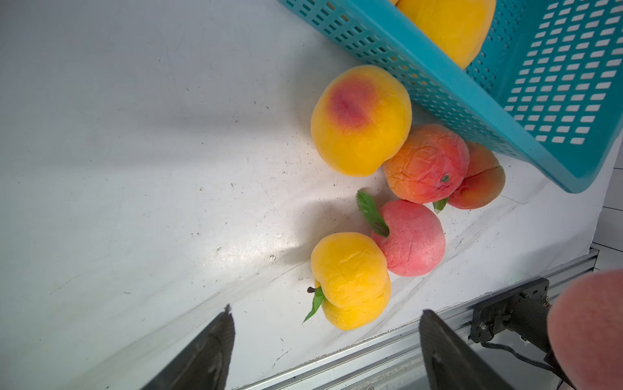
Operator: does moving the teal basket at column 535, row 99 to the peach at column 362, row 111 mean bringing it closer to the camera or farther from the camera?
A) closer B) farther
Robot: A)
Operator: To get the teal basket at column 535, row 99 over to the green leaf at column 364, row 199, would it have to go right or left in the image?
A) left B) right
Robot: A)
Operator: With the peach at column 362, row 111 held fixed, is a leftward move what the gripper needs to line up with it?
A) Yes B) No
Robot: B)
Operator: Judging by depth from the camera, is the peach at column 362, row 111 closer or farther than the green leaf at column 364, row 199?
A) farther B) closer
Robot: B)
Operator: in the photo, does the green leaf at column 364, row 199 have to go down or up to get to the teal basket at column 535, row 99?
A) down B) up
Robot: B)
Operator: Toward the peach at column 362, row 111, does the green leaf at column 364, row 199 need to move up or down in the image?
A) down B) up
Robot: B)
